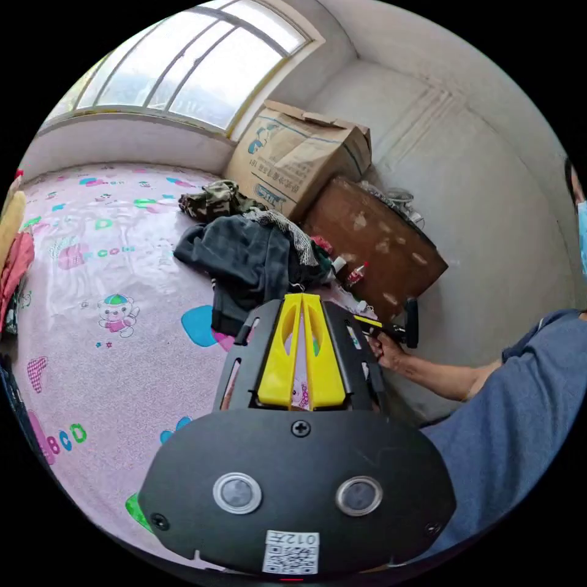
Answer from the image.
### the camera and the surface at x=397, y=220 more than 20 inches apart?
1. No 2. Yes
2.

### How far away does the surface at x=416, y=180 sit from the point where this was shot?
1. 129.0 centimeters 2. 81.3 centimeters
1.

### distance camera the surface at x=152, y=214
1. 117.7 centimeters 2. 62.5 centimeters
2.

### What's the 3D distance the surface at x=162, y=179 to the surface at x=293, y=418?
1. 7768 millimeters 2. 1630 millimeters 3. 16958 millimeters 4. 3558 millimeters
2.

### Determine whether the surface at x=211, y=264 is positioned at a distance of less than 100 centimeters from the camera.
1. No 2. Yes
2.

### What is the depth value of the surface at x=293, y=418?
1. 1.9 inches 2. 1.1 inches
1.

